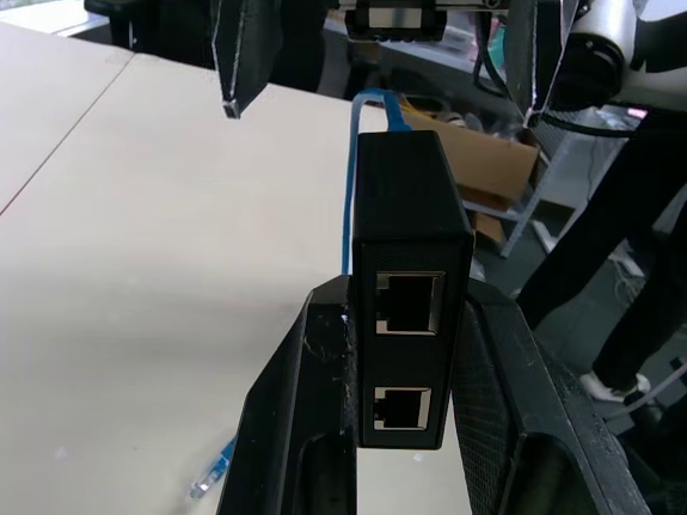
Does the surface at x=507, y=417 sit beyond the 10cm mark from the camera? True or false? false
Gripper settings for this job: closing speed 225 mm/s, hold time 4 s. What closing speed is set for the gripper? The gripper's closing speed is set to 225 mm/s.
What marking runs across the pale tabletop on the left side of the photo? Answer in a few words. A thin dark line
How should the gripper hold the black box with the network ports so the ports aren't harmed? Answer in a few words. By its sides, keeping the ports clear
Which one is farther, camera-wise: the surface at x=224, y=467 or the box at x=408, y=265? surface at x=224, y=467
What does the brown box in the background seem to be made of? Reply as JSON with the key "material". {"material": "cardboard"}
